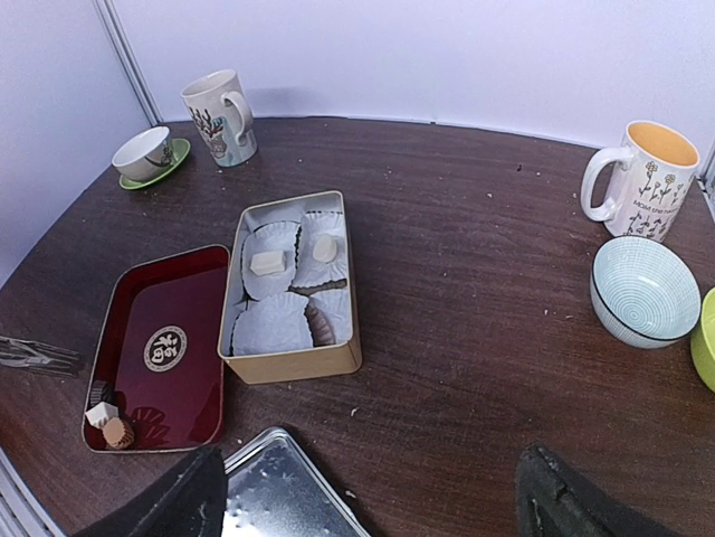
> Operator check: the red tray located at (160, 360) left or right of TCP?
left
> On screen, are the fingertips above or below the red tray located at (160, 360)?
below
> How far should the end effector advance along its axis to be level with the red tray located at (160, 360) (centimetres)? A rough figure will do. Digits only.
22
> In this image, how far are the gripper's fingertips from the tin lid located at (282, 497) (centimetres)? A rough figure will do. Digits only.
21
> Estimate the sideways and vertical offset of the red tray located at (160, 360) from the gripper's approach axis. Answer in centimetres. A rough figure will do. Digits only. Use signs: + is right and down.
[-21, 14]
